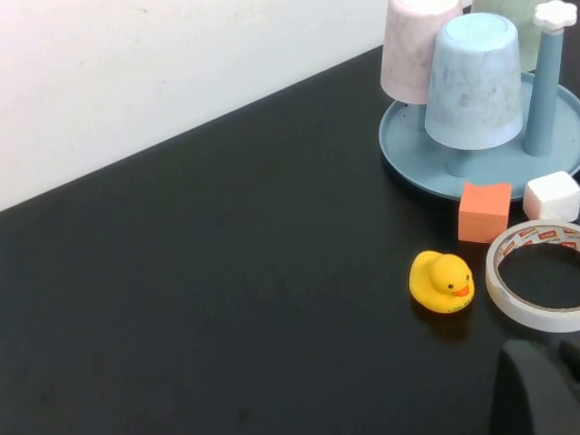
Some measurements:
What's the distance from my viewpoint to pixel column 79, row 81? Tell me briefly.
Depth: 604 millimeters.
camera to pixel column 497, row 86 distance pls
Tell me briefly.
Pixel column 497, row 86 sits about 509 millimeters away.
please estimate depth for the tape roll located at column 553, row 275
Tell me briefly.
About 518 millimeters from the camera.
please estimate depth for pixel column 512, row 310
Tell me briefly.
It's about 489 millimeters away.
